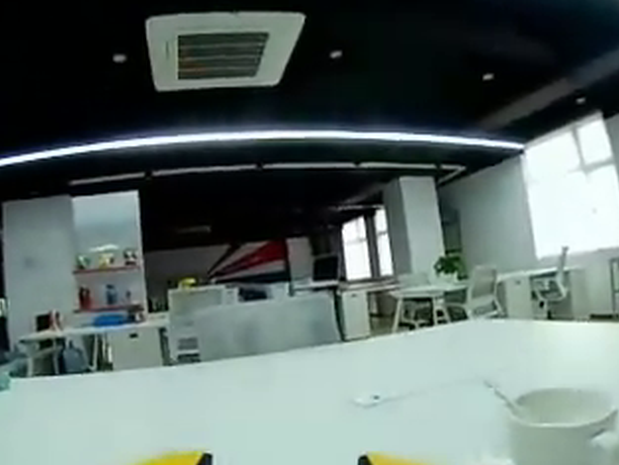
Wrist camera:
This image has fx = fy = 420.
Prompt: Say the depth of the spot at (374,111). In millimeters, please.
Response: 4076mm

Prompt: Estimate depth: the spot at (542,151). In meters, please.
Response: 4.919m

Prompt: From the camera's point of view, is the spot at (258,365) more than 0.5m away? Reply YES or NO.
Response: YES

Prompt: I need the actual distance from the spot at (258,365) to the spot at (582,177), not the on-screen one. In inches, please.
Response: 195.4in

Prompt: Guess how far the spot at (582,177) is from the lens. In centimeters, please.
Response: 433.6cm

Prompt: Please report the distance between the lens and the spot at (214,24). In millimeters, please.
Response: 2156mm

